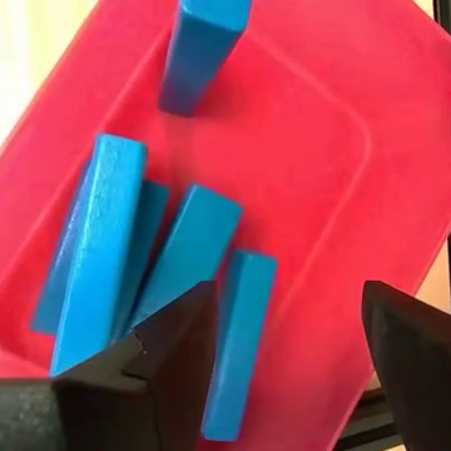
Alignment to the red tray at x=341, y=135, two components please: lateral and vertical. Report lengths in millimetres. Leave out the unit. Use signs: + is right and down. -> +34, -31
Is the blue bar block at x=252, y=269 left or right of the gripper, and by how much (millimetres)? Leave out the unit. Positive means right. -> -9
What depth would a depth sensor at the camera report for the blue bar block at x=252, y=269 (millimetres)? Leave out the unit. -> 160
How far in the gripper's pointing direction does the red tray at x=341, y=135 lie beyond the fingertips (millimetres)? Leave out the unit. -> 102
